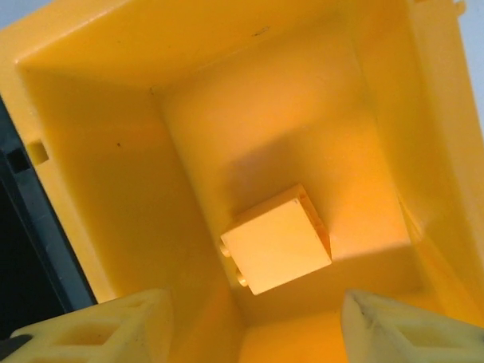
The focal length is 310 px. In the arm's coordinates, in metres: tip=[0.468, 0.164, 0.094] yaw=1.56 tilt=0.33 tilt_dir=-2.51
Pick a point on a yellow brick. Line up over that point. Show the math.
Yellow brick: pixel (275, 247)
Where the gripper would land: (277, 250)
Gap right in the picture ~ -0.001 m
Gap up in the picture ~ 0.001 m
Picture right, in the arm's axes = (cos(yaw), sin(yaw)) = (cos(1.56), sin(1.56)) = (0.011, 1.000)
Picture up, in the arm's axes = (-sin(yaw), cos(yaw)) = (-1.000, 0.011)
Move = gap right * picture right + gap up * picture up = -0.001 * (0.011, 1.000) + 0.001 * (-1.000, 0.011) = (-0.001, -0.001) m
Goal = tip + move = (0.468, 0.164) + (-0.001, -0.001) = (0.467, 0.163) m
Length of the move = sqrt((-0.001)**2 + (-0.001)**2) = 0.001 m
Lined up to begin with (within 0.02 m)? 0.001 < 0.02, so yes
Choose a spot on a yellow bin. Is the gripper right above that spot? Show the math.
Yellow bin: pixel (104, 120)
Where the gripper would land: (277, 250)
Gap right in the picture ~ -0.062 m
Gap up in the picture ~ 0.054 m
Picture right, in the arm's axes = (cos(yaw), sin(yaw)) = (cos(1.56), sin(1.56)) = (0.011, 1.000)
Picture up, in the arm's axes = (-sin(yaw), cos(yaw)) = (-1.000, 0.011)
Move = gap right * picture right + gap up * picture up = -0.062 * (0.011, 1.000) + 0.054 * (-1.000, 0.011) = (-0.055, -0.061) m
Goal = tip + move = (0.468, 0.164) + (-0.055, -0.061) = (0.413, 0.103) m
Length of the move = sqrt((-0.055)**2 + (-0.061)**2) = 0.082 m
Lined up (within 0.02 m)? 0.082 >= 0.02, so no
